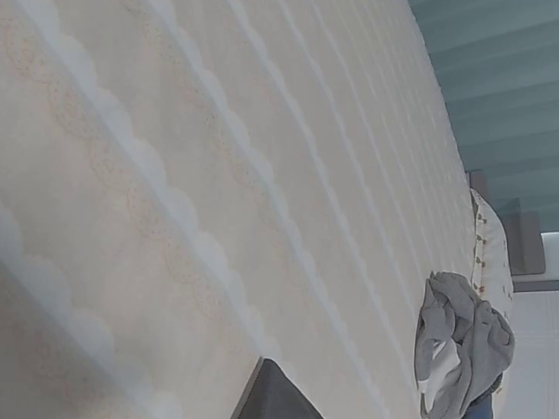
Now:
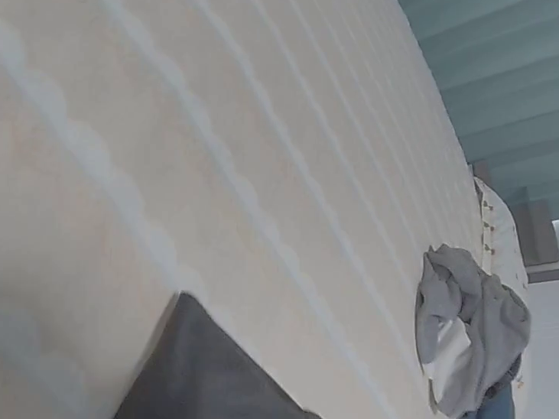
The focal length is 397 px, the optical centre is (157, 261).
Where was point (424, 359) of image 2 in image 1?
[420, 376]
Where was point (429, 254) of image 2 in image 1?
[430, 280]
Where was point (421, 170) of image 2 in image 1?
[427, 199]
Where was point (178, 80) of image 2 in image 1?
[266, 173]
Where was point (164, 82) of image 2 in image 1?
[258, 178]
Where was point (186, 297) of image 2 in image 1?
[272, 364]
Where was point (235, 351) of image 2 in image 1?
[299, 399]
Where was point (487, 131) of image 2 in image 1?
[485, 144]
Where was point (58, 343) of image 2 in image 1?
[194, 413]
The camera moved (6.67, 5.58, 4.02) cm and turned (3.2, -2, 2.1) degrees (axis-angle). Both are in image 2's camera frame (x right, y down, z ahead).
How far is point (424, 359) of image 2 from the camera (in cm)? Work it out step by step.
Same point in image 1: (420, 376)
Lens distortion: too large to triangulate
Depth ~ 42.1 cm
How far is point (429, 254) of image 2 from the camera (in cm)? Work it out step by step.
Same point in image 1: (430, 280)
Lens distortion: too large to triangulate
Depth ~ 49.2 cm
